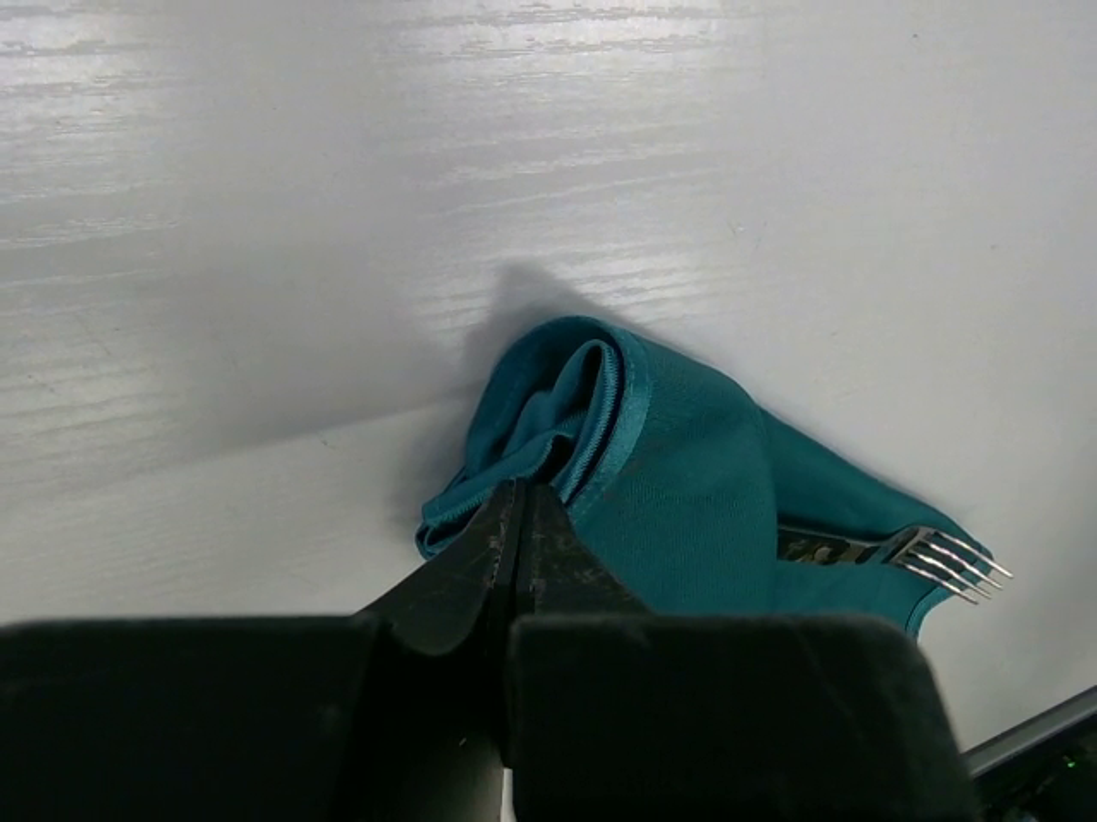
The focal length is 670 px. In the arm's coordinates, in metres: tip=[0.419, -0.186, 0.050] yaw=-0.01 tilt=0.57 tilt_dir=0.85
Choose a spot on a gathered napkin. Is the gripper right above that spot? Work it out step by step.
Gathered napkin: at (676, 478)
Where the gripper would land: (488, 438)
Gap right in the picture ≈ 0.054 m
Gap up in the picture ≈ -0.021 m
Picture right, in the arm's axes = (cos(yaw), sin(yaw)) = (cos(-0.01), sin(-0.01)) = (1.000, -0.010)
Picture up, in the arm's axes = (-sin(yaw), cos(yaw)) = (0.010, 1.000)
Move = gap right × picture right + gap up × picture up = 0.054 × (1.000, -0.010) + (-0.021) × (0.010, 1.000) = (0.054, -0.022) m
Goal = tip + move = (0.419, -0.186) + (0.054, -0.022) = (0.473, -0.208) m
Length of the move = √(0.054² + (-0.022)²) = 0.058 m
Lined up (within 0.02 m)? 0.058 ≥ 0.02, so no
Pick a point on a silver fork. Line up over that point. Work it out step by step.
Silver fork: at (928, 552)
Where the gripper would land: (488, 438)
Gap right in the picture ≈ 0.193 m
Gap up in the picture ≈ -0.098 m
Picture right, in the arm's axes = (cos(yaw), sin(yaw)) = (cos(-0.01), sin(-0.01)) = (1.000, -0.010)
Picture up, in the arm's axes = (-sin(yaw), cos(yaw)) = (0.010, 1.000)
Move = gap right × picture right + gap up × picture up = 0.193 × (1.000, -0.010) + (-0.098) × (0.010, 1.000) = (0.192, -0.100) m
Goal = tip + move = (0.419, -0.186) + (0.192, -0.100) = (0.611, -0.286) m
Length of the move = √(0.192² + (-0.100)²) = 0.216 m
Already lined up (within 0.02 m)? 0.216 ≥ 0.02, so no
